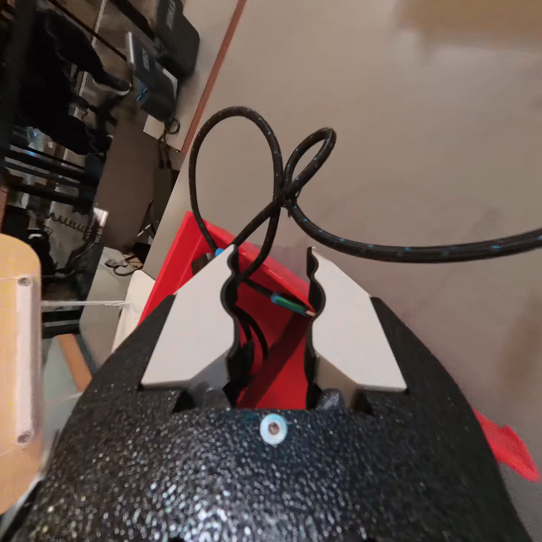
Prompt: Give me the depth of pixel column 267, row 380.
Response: 0.270 metres

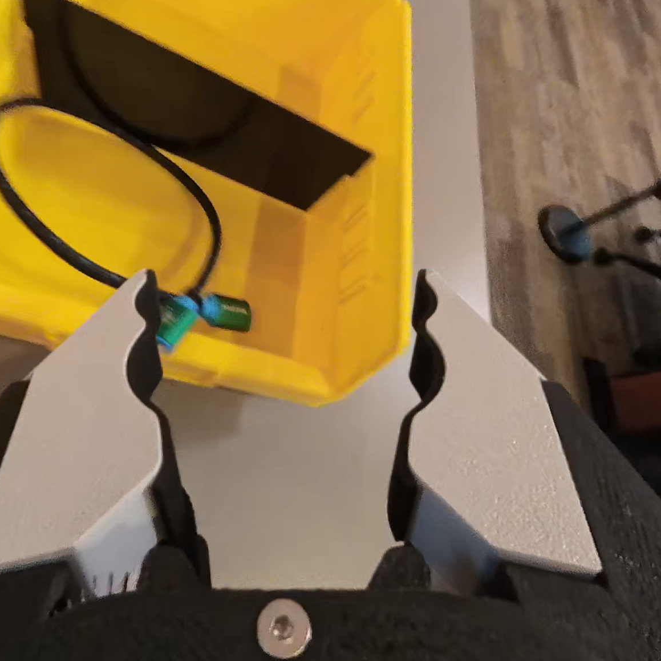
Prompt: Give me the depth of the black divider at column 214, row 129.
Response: 0.264 metres

